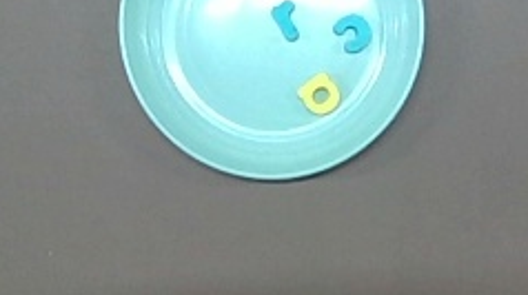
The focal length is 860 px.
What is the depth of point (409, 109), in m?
0.585
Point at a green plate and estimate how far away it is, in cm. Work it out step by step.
Location: (273, 3)
Edges: (120, 25), (422, 25)
Size in pixels = 422 - 120 = 302 px
Actual size ≈ 19.6 cm
Depth = focal length * actual size / size in pixels = 860 * 19.6 / 302 = 55.8 cm
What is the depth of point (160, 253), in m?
0.597
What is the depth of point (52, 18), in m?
0.581
